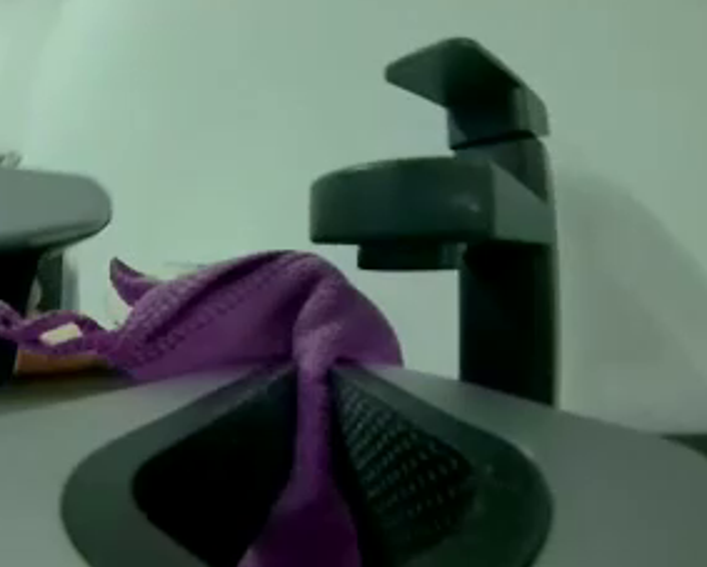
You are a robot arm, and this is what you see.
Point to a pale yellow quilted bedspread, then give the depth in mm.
not found
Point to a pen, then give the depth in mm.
pen not visible
Point to the cloth, then give the depth in mm.
(248, 325), 116 mm
